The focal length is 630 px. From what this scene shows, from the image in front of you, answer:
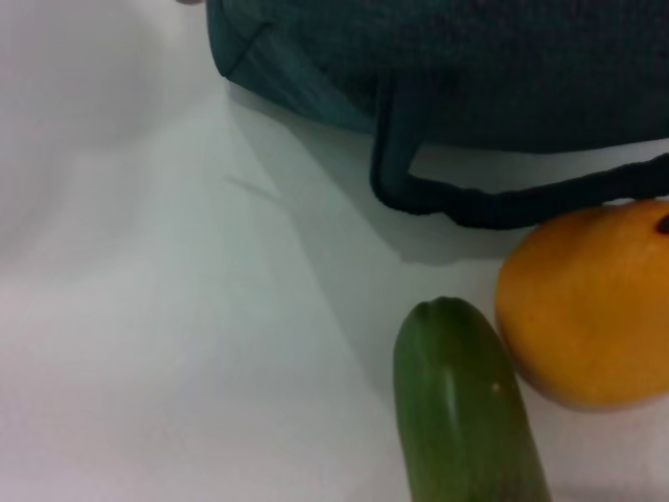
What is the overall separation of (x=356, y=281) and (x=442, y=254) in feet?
0.136

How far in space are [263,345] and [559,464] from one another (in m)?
0.128

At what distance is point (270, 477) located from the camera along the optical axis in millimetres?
250

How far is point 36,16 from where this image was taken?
0.342 m

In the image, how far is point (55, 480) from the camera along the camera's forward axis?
0.251m

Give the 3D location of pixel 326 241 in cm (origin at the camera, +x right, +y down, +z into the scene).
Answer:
(-0.7, -0.5, 28.8)

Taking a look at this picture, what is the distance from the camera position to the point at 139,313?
0.276 metres

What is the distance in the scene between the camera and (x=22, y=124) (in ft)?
1.024

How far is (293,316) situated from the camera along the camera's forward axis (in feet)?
0.899

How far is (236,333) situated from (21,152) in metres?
0.140

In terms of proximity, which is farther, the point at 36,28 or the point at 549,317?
the point at 36,28

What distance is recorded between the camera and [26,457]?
0.254 metres

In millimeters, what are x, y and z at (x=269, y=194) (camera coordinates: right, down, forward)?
(-34, -28, 299)

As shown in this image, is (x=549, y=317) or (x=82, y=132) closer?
(x=549, y=317)

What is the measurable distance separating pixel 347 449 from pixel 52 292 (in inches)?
5.71

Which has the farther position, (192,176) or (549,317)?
(192,176)

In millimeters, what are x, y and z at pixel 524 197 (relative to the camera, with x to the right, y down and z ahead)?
(75, -23, 262)

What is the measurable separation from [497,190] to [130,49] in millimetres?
203

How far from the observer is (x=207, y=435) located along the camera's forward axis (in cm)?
25.6

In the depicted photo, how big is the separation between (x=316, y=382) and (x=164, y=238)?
0.095m

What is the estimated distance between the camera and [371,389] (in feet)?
0.861
